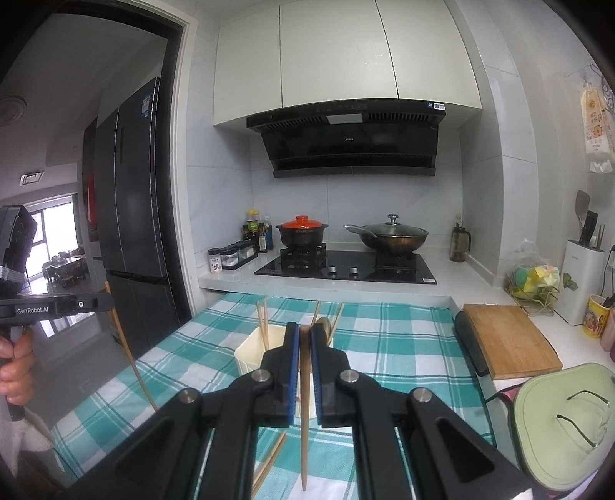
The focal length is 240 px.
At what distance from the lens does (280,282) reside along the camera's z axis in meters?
0.90

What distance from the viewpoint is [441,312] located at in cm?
67.4

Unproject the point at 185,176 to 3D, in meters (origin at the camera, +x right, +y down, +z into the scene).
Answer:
(-0.487, -0.369, 0.840)

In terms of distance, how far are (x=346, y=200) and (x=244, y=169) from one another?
62.1 cm

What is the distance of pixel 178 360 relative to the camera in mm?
518

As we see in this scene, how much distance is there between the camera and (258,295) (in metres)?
0.90

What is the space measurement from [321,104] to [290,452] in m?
1.09

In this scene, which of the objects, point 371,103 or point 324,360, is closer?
point 324,360

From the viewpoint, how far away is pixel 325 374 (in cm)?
8.3

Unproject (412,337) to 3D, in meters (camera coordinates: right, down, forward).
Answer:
(0.298, 0.196, 0.577)

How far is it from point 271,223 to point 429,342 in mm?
1120

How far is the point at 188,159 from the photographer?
2.792 ft

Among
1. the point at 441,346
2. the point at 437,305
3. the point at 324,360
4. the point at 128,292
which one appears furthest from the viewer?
the point at 128,292

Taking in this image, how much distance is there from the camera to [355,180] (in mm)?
1200

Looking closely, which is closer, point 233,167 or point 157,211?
point 157,211

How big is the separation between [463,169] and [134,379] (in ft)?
5.21

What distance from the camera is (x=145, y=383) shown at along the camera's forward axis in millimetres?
423

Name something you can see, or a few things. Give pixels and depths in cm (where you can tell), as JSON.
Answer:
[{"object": "green mat", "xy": [565, 423]}, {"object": "fridge", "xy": [131, 192], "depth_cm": 92.9}, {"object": "holder", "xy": [250, 356], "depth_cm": 42.2}, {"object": "lighter chopstick", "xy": [305, 423]}, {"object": "wooden cutting board", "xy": [507, 340]}]
